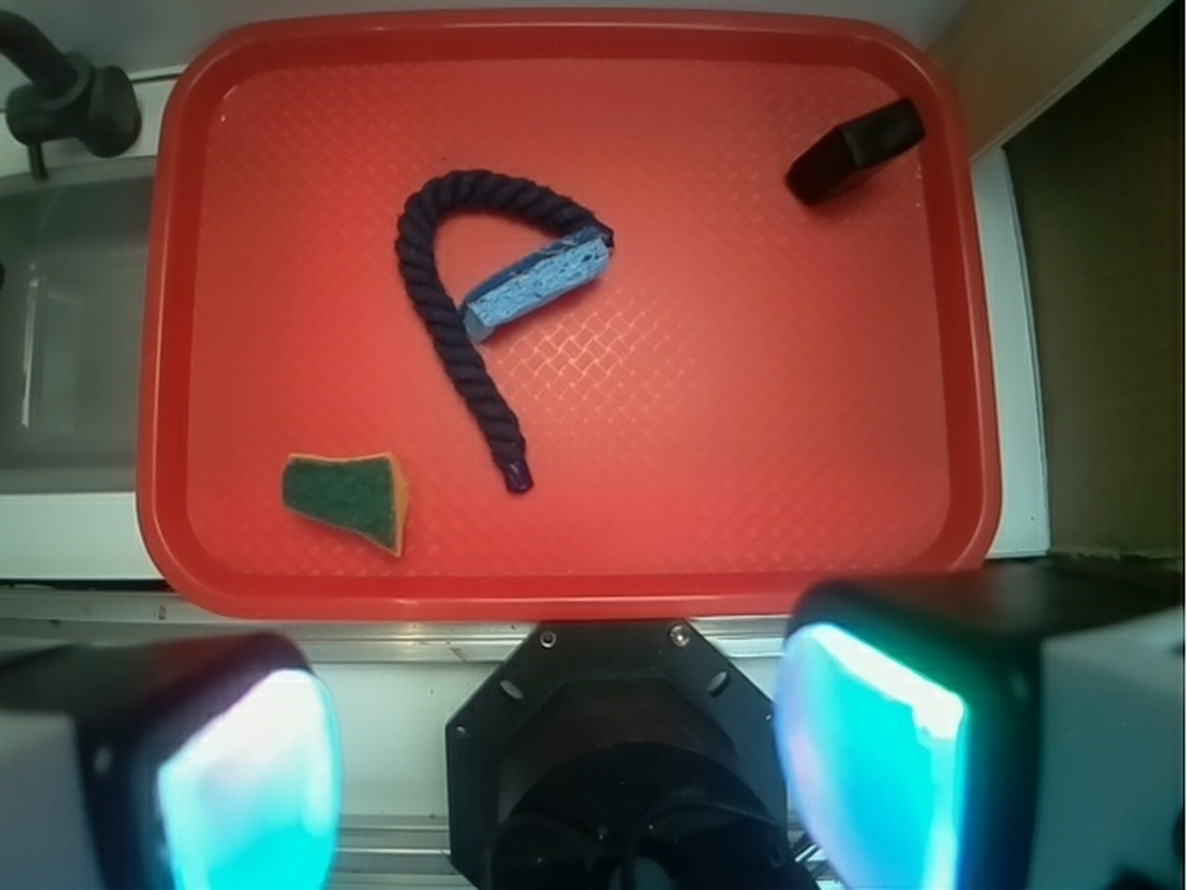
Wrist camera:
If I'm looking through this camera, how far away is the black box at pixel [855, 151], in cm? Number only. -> 26
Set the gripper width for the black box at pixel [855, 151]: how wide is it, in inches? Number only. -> 1
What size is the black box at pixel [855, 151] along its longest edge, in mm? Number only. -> 64
